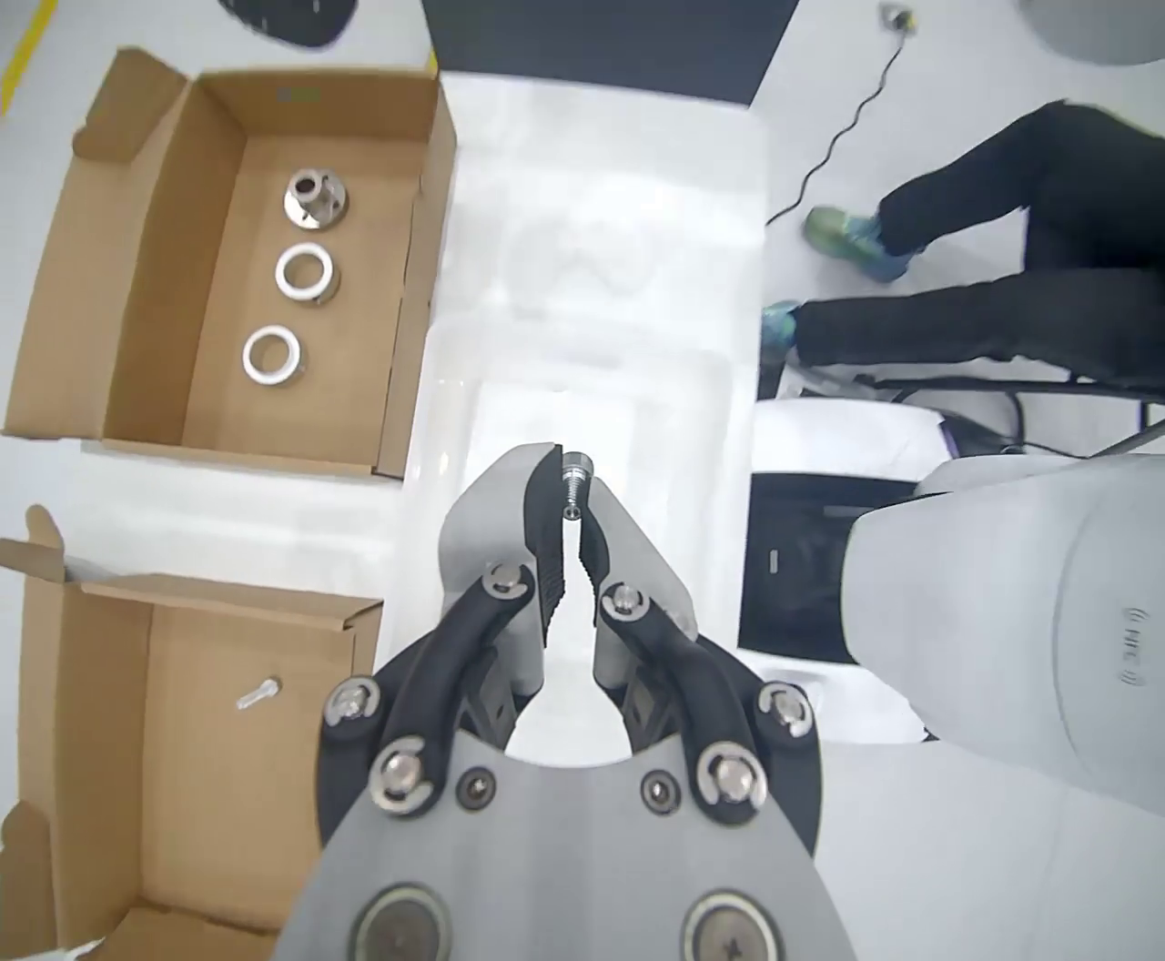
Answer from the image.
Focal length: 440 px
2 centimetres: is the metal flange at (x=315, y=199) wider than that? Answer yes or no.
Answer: Yes
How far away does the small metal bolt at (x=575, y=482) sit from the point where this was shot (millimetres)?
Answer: Approximately 134 millimetres
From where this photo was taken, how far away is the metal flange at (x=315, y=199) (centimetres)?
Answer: Approximately 35.6 centimetres
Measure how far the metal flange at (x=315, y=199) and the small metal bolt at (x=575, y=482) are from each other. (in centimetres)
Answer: Approximately 39.4 centimetres
